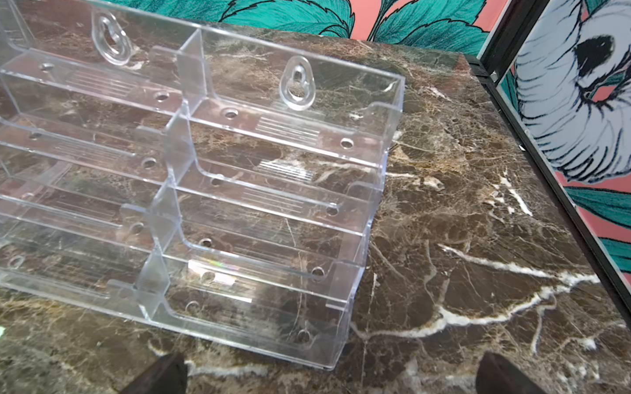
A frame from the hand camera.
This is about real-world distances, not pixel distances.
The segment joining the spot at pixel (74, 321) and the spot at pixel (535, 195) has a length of 32.7 cm.
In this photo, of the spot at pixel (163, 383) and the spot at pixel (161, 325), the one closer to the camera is the spot at pixel (163, 383).
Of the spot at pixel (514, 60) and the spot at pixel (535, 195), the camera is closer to the spot at pixel (535, 195).
